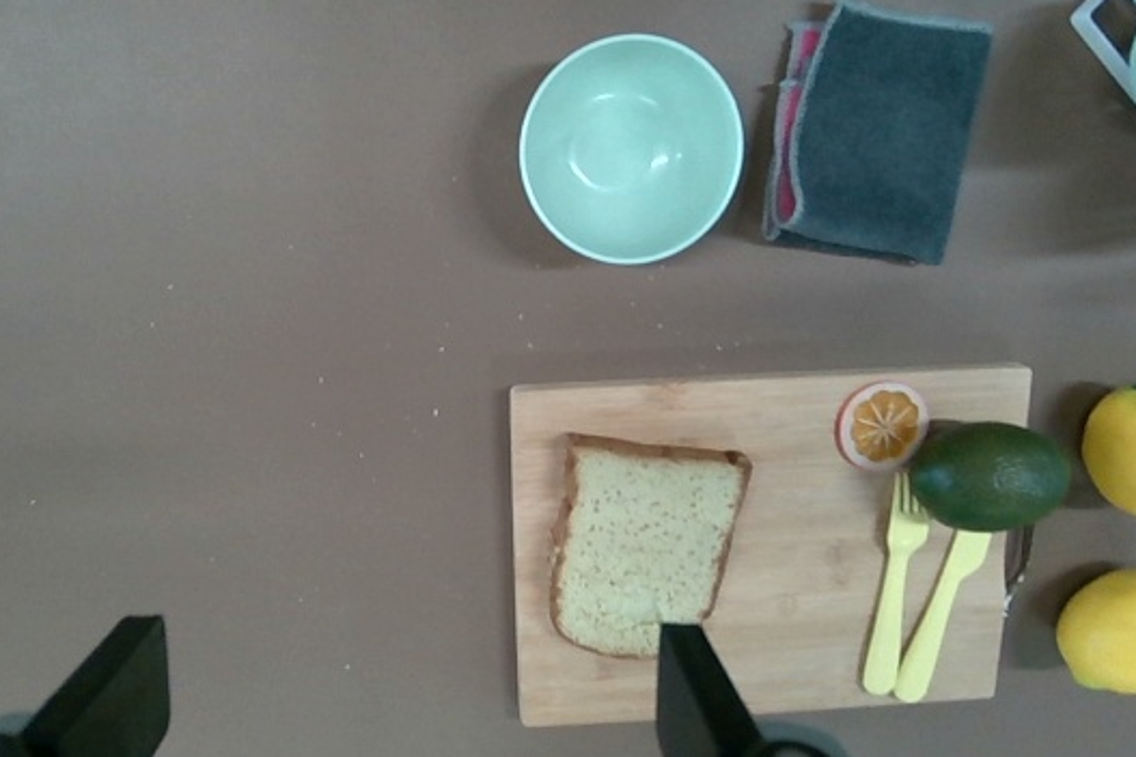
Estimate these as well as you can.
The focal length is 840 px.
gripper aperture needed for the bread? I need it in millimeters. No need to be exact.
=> Roughly 108 millimetres.
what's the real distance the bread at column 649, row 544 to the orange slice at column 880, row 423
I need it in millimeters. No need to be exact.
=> Roughly 163 millimetres.
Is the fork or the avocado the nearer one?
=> The avocado.
